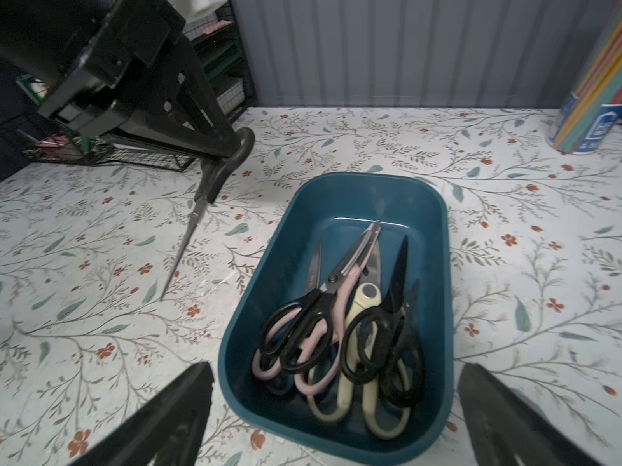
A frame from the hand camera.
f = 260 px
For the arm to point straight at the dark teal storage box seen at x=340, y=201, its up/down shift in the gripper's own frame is 0.034 meters down.
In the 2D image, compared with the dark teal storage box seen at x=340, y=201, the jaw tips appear lower.
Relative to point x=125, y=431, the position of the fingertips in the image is higher.
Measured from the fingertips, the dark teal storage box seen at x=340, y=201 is 0.258 meters away.
